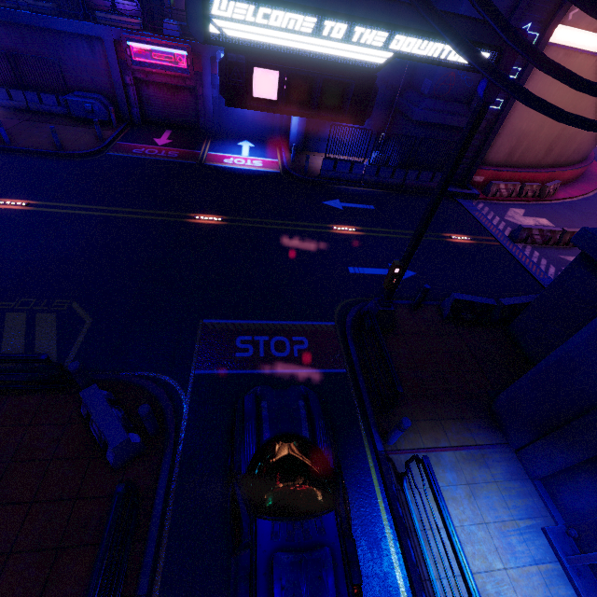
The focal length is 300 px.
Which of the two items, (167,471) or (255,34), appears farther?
(167,471)

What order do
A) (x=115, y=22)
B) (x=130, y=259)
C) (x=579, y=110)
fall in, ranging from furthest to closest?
(x=579, y=110), (x=115, y=22), (x=130, y=259)

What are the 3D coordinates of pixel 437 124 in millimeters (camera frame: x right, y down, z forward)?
(7933, -9962, 17094)

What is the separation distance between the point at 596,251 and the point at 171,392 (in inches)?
445

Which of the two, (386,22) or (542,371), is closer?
(386,22)

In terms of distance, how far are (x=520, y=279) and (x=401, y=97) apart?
12.9m

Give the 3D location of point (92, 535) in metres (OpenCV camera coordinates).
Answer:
(-3.54, 4.09, 5.14)

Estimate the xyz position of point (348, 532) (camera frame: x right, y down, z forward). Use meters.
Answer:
(0.77, 3.59, 4.59)

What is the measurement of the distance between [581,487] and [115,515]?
860 centimetres

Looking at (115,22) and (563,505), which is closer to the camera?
(563,505)

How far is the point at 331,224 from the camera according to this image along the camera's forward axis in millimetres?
14359

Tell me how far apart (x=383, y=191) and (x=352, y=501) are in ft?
54.1

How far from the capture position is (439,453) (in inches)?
277

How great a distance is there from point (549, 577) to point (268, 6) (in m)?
10.9

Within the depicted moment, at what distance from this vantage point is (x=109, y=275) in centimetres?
981

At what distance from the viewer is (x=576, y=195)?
2267 centimetres

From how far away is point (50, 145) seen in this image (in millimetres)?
15516

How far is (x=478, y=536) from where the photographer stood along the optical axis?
5969 mm

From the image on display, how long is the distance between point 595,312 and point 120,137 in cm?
2346

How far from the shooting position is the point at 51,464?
5781 mm

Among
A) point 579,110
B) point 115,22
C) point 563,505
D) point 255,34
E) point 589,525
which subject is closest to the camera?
point 255,34

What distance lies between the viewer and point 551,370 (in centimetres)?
650

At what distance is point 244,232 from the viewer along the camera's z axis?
41.9ft
